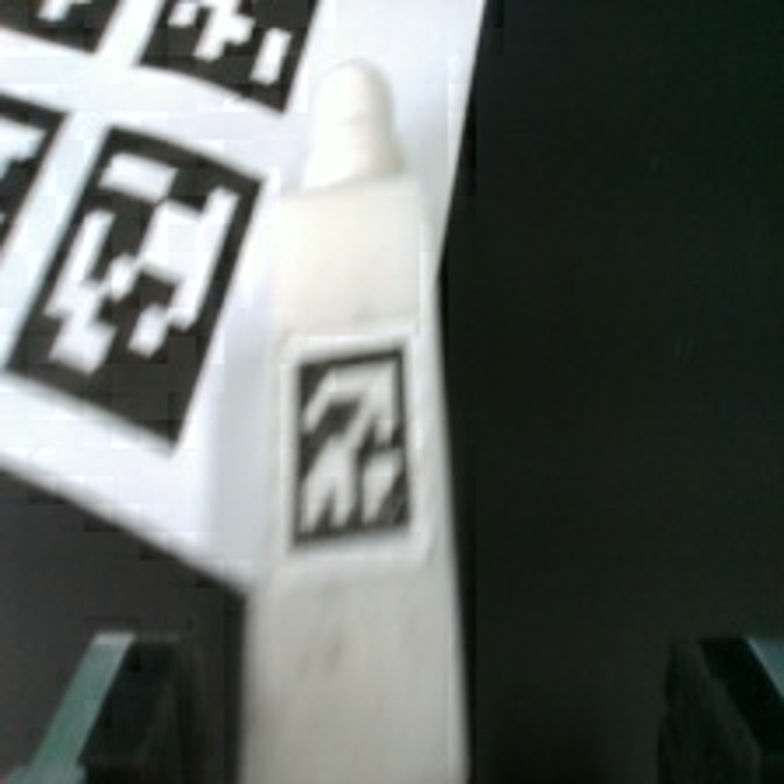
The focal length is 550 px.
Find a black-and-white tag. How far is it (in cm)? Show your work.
Location: (124, 316)
Edge pixels: (62, 248), (218, 311)
Apparent size = sqrt((218 - 62)^2 + (311 - 248)^2) = 168 px
Physical size: about 4.5 cm
Distance from the camera = focal length * physical size / apparent size = 550 * 4.5 / 168 = 14.7 cm
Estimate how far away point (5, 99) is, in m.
0.164
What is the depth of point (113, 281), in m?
0.141
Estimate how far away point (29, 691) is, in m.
0.110
